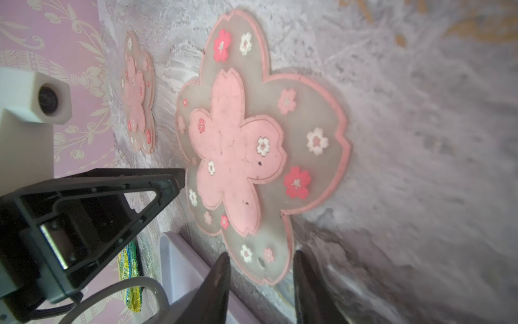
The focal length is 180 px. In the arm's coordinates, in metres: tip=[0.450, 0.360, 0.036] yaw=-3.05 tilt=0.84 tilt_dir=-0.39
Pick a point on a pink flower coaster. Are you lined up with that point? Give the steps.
Pink flower coaster: pixel (261, 125)
Where the gripper would land if it went straight down: (277, 248)
Offset right in the image ≈ -0.010 m
Offset up in the image ≈ 0.066 m
Image right, in the arm's axes = (cos(yaw), sin(yaw)) = (cos(-3.05), sin(-3.05)) = (-0.996, -0.091)
Image up, in the arm's axes = (-sin(yaw), cos(yaw)) = (0.091, -0.996)
Move = offset right * image right + offset up * image up = -0.010 * (-0.996, -0.091) + 0.066 * (0.091, -0.996) = (0.016, -0.065) m
New position = tip + move = (0.450, 0.360) + (0.016, -0.065) = (0.466, 0.295) m
Length of the move = sqrt(0.016^2 + (-0.065)^2) = 0.067 m
Lined up (within 0.02 m)? 0.067 >= 0.02, so no
